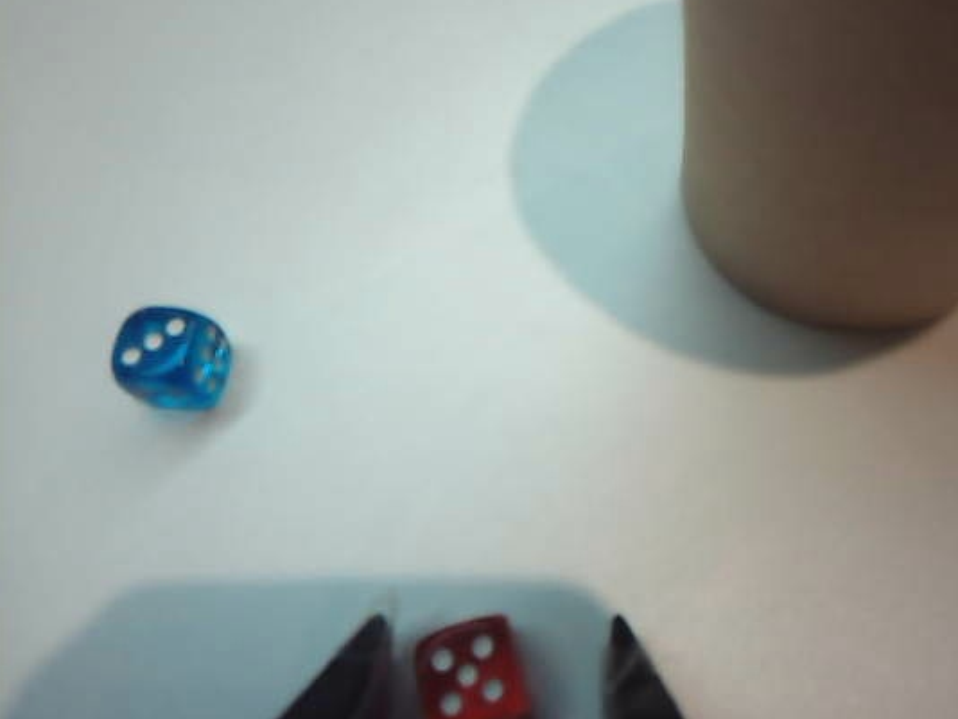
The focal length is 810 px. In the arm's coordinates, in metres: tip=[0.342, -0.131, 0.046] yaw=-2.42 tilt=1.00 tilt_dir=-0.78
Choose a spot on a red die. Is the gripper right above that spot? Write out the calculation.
Red die: pixel (470, 675)
Going straight down, the gripper lands at: (496, 650)
Offset right in the picture: about -0.003 m
Offset up in the picture: about -0.003 m
Picture right, in the arm's axes = (cos(yaw), sin(yaw)) = (cos(-2.42), sin(-2.42)) = (-0.751, -0.661)
Picture up, in the arm's axes = (-sin(yaw), cos(yaw)) = (0.661, -0.751)
Move = offset right * picture right + offset up * picture up = -0.003 * (-0.751, -0.661) + (-0.003) * (0.661, -0.751) = (0.000, 0.004) m
Target = tip + move = (0.342, -0.131) + (0.000, 0.004) = (0.342, -0.127) m
Length of the move = sqrt(0.000^2 + 0.004^2) = 0.004 m
Lined up (within 0.02 m)? 0.004 < 0.02, so yes
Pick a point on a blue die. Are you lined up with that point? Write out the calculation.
Blue die: pixel (171, 352)
Going straight down, the gripper lands at: (496, 650)
Offset right in the picture: about -0.046 m
Offset up in the picture: about 0.036 m
Picture right, in the arm's axes = (cos(yaw), sin(yaw)) = (cos(-2.42), sin(-2.42)) = (-0.751, -0.661)
Picture up, in the arm's axes = (-sin(yaw), cos(yaw)) = (0.661, -0.751)
Move = offset right * picture right + offset up * picture up = -0.046 * (-0.751, -0.661) + 0.036 * (0.661, -0.751) = (0.058, 0.003) m
Target = tip + move = (0.342, -0.131) + (0.058, 0.003) = (0.400, -0.128) m
Length of the move = sqrt(0.058^2 + 0.003^2) = 0.058 m
Lined up (within 0.02 m)? 0.058 >= 0.02, so no
